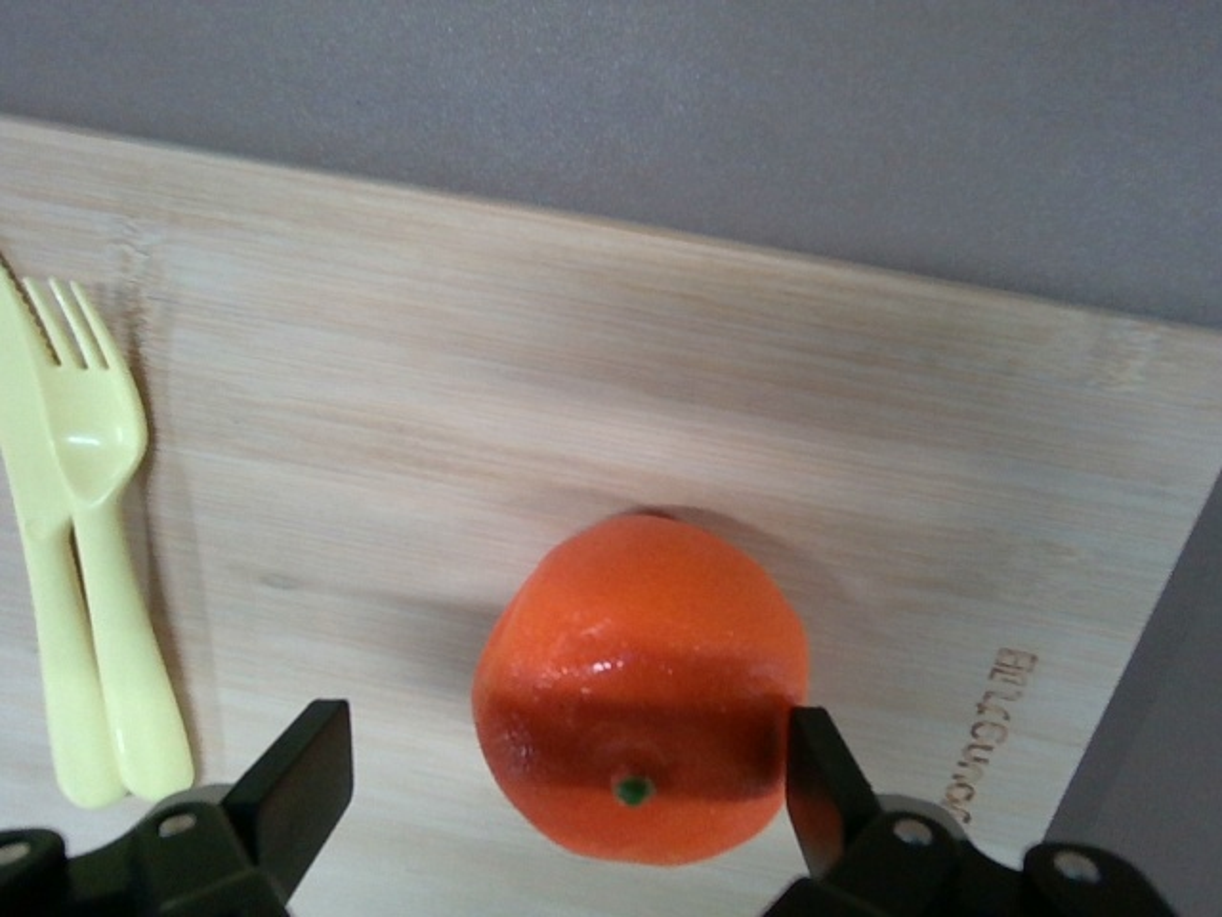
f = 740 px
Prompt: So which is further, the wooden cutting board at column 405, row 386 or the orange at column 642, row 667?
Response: the wooden cutting board

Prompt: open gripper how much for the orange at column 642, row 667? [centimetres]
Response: 6 cm

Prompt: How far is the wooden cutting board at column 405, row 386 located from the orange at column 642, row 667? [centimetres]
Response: 9 cm

